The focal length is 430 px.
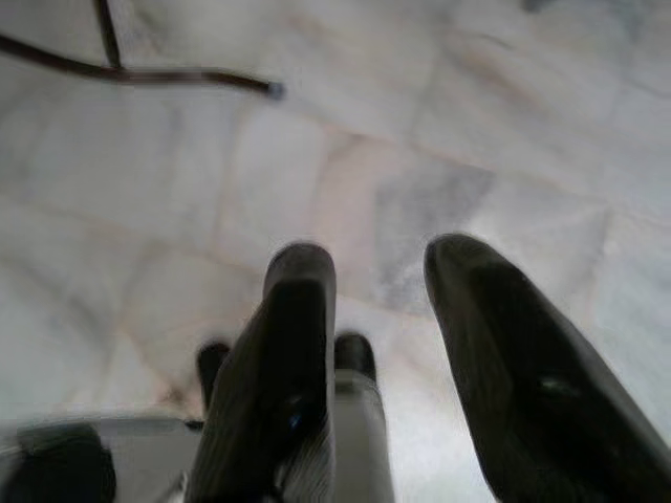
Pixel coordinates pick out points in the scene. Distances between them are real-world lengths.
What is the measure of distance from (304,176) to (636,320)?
0.52m

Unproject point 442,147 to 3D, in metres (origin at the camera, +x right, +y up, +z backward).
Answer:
(0.158, 0.148, -0.630)

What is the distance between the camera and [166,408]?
25.17 inches

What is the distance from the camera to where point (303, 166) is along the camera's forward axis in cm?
64.4

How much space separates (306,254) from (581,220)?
636 mm

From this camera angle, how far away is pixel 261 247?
0.64 m

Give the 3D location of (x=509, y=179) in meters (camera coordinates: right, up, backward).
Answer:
(0.252, 0.098, -0.622)

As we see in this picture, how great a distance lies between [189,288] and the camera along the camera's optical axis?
0.65m

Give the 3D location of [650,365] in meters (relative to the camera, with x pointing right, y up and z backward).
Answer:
(0.449, -0.168, -0.610)

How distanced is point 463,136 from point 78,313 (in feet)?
2.13

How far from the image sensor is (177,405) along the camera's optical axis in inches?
25.19

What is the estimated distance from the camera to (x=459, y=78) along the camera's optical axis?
0.63 meters

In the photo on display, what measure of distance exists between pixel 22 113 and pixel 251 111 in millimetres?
494

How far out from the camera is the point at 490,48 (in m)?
0.63

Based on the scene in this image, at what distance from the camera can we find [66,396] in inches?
25.81

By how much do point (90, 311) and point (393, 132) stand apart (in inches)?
21.34

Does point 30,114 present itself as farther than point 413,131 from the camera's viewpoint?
Yes

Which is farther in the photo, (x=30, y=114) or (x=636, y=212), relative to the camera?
(x=30, y=114)

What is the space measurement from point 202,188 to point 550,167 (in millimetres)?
521

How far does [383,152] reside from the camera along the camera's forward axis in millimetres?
636
